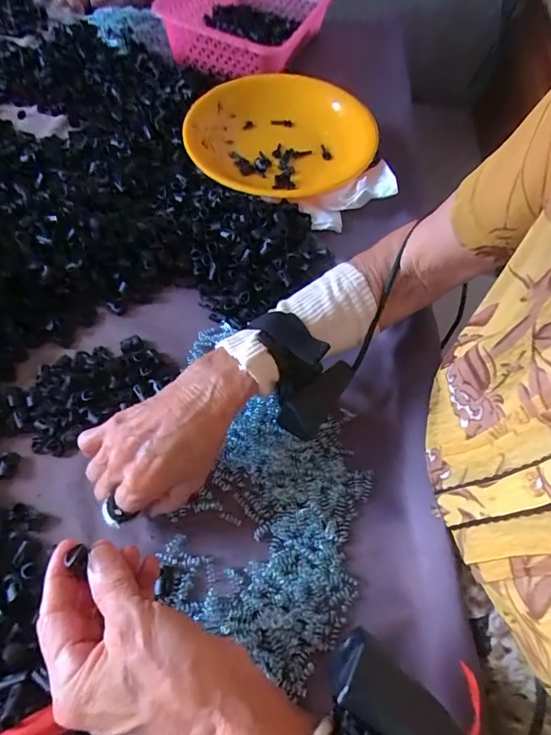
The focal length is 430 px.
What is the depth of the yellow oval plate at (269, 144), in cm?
57.3
